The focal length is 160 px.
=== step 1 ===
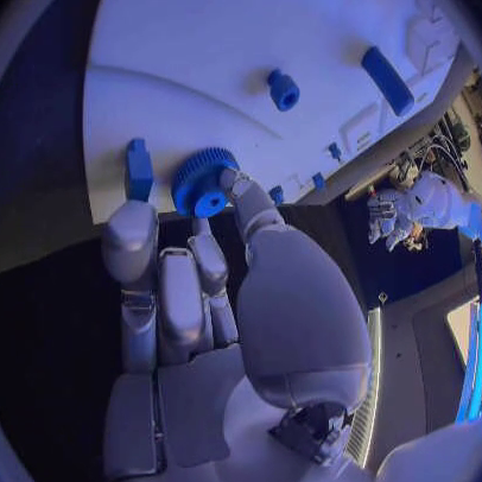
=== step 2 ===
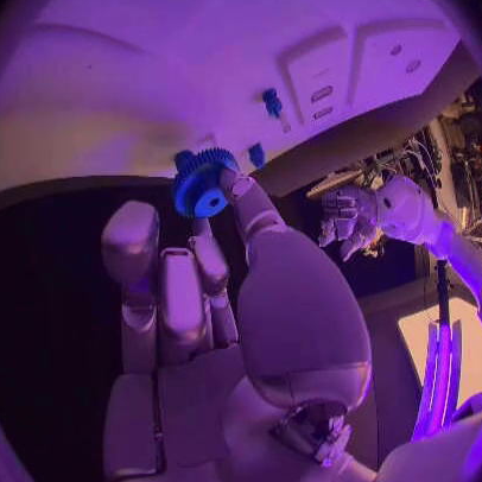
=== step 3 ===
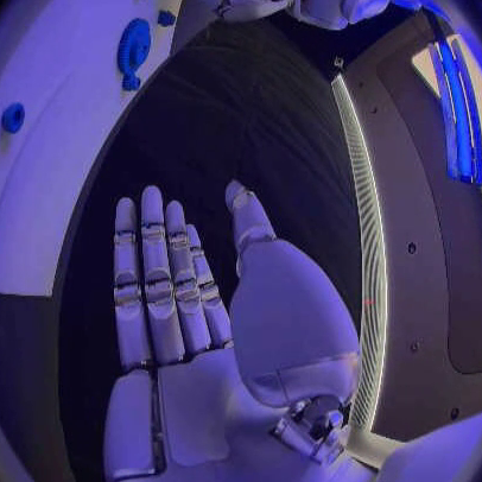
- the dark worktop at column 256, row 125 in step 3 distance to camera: 80.8 cm.
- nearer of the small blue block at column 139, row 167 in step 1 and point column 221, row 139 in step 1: The small blue block at column 139, row 167 in step 1.
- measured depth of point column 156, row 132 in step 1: 7.7 cm.
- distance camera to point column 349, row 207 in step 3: 114.9 cm.
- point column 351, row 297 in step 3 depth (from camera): 94.8 cm.
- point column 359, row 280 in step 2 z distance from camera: 235.1 cm.
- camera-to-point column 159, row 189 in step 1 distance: 12.2 cm.
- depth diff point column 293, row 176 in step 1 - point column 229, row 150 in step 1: 10.8 cm.
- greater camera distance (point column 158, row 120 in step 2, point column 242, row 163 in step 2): Point column 242, row 163 in step 2.
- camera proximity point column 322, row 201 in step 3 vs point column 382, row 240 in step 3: Point column 322, row 201 in step 3.
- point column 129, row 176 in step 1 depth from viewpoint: 6.7 cm.
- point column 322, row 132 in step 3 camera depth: 119.9 cm.
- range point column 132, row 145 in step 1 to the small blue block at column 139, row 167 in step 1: 1.8 cm.
